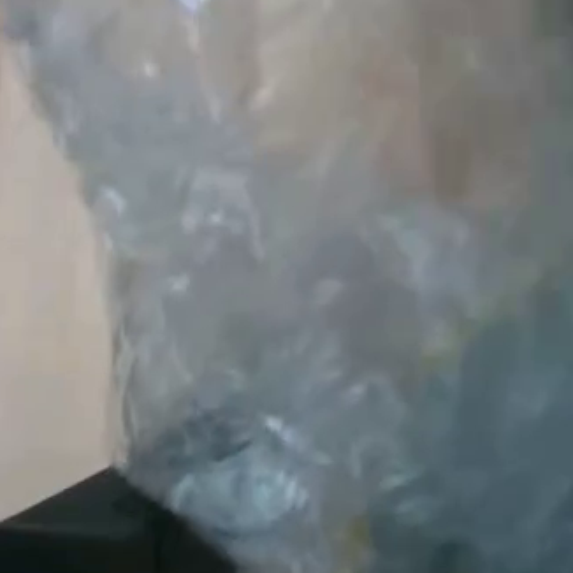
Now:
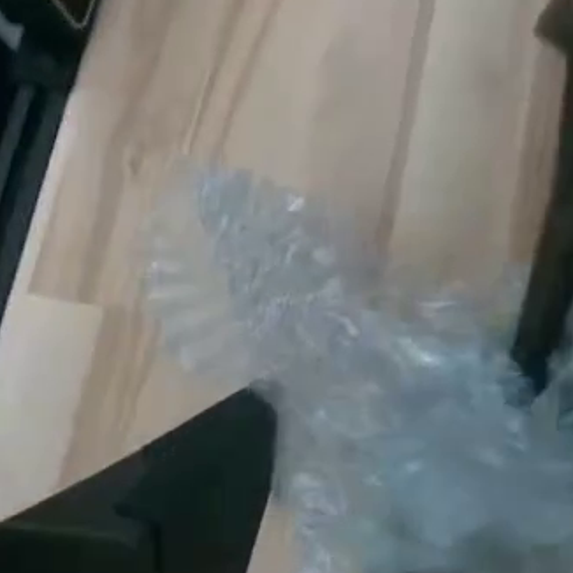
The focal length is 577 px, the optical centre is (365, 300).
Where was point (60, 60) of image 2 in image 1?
out of view
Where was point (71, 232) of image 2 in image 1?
out of view
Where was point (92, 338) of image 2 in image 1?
out of view
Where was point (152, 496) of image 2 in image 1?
on the gripper
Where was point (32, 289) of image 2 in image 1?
out of view
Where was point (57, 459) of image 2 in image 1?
out of view
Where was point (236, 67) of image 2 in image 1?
out of view
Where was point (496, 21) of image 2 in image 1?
out of view
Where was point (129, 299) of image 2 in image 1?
out of view
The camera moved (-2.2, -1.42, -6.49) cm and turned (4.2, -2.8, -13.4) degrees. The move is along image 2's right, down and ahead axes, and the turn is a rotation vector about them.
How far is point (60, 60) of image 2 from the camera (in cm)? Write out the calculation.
Same point in image 1: out of view, so can't triangulate
Depth by eye ≈ 24.1 cm
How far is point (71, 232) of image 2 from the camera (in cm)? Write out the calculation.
Same point in image 1: out of view, so can't triangulate
Depth by eye ≈ 23.3 cm
